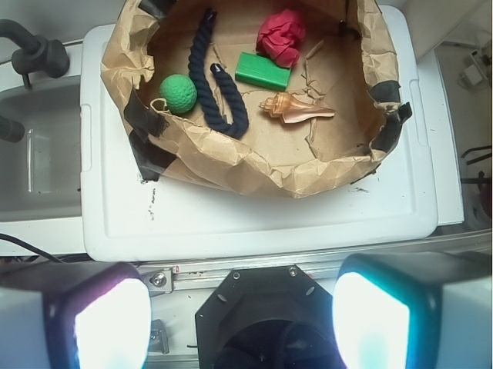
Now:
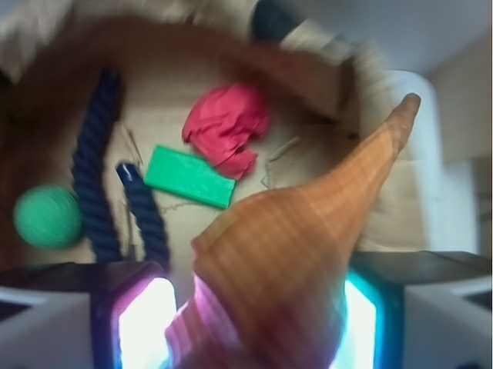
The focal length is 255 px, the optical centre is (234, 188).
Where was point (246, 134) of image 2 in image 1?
[293, 40]
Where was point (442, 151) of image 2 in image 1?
[414, 52]
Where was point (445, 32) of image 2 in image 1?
out of view
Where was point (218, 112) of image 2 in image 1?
[278, 23]
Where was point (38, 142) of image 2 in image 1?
[160, 57]
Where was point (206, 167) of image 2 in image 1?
[269, 62]
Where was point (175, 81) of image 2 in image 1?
[245, 15]
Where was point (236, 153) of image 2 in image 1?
[288, 48]
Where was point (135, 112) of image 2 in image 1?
[220, 37]
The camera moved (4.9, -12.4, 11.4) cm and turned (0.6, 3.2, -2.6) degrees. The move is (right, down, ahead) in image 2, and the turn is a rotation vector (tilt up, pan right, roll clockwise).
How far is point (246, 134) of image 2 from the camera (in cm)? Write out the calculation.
In image 1: (293, 40)
Lens distortion: too large to triangulate
Depth ≈ 16.5 cm
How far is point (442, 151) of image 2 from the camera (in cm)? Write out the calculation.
In image 1: (414, 52)
Lens distortion: too large to triangulate
Depth ≈ 18.5 cm
